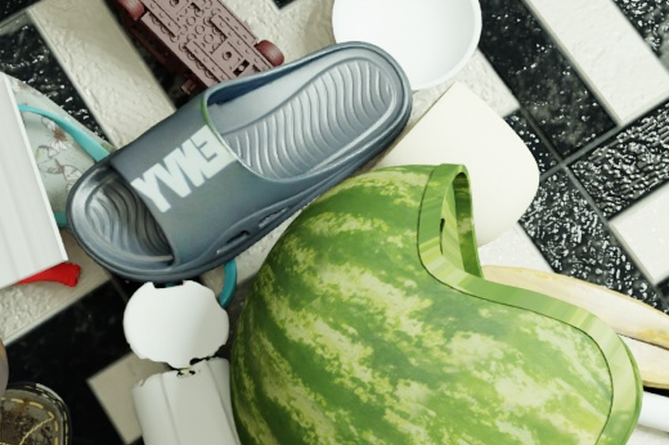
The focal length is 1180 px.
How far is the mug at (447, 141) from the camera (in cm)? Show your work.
Opposite edges: (412, 125), (516, 224)
Actual span ~ 10.3 cm
Span in pixels = sqrt((516 - 412)**2 + (224 - 125)**2) = 144 px
Distance from the camera = focal length * actual span / span in pixels = 1180 * 10.3 / 144 = 84.4 cm
